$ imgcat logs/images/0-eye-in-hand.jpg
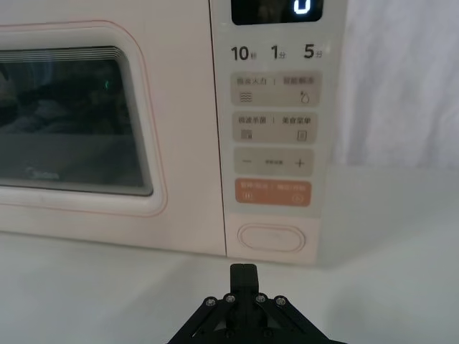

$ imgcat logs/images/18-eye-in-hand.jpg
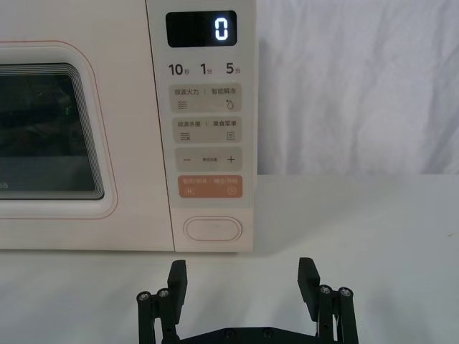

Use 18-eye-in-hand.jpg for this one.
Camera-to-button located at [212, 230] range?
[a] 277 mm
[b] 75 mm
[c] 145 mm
[a]
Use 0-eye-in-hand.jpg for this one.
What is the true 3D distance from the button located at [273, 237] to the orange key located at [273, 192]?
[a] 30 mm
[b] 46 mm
[b]
